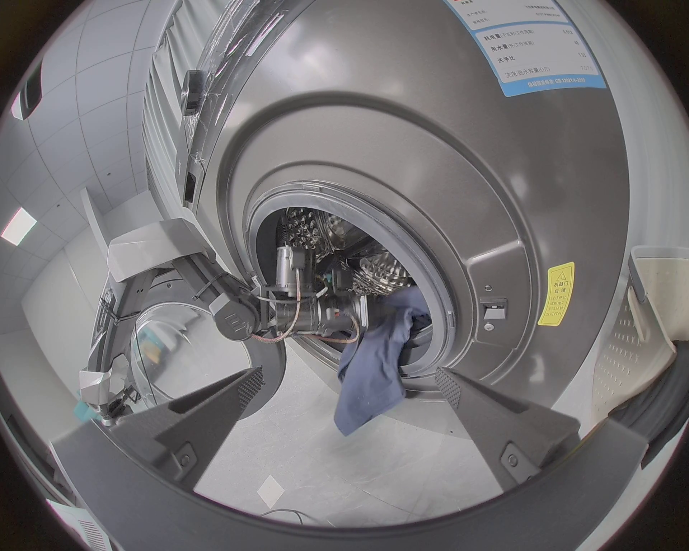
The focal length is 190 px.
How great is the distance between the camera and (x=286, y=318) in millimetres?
218

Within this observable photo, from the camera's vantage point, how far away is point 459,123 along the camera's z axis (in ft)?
0.226

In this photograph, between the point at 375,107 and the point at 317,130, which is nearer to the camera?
the point at 375,107

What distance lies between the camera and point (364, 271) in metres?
0.601

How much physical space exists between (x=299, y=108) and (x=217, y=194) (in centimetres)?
20.2

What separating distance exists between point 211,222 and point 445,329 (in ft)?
1.358

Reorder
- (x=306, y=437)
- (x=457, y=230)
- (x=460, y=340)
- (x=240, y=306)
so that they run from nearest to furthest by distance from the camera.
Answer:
(x=457, y=230)
(x=460, y=340)
(x=240, y=306)
(x=306, y=437)

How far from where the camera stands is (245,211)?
0.236 metres

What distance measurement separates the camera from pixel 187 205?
325mm

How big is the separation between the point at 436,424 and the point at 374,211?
47.4cm

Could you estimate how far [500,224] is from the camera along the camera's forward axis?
0.293ft

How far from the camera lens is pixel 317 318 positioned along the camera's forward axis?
22.9 centimetres

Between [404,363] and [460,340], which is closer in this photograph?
[460,340]

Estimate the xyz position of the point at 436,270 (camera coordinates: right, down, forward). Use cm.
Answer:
(6.9, -0.3, 13.1)

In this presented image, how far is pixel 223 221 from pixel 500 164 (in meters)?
0.360

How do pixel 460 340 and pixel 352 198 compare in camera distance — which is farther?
pixel 460 340

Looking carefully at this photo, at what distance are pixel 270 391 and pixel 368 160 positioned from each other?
1.706 ft

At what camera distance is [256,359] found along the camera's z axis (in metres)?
0.376

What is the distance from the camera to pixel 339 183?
0.451 ft

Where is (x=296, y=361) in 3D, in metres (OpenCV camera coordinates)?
(-0.247, 0.439, 0.872)

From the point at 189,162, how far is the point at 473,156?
353mm

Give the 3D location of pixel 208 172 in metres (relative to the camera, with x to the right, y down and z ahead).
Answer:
(-0.195, -0.146, 0.208)

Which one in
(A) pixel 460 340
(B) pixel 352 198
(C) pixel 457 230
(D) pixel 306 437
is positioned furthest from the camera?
(D) pixel 306 437
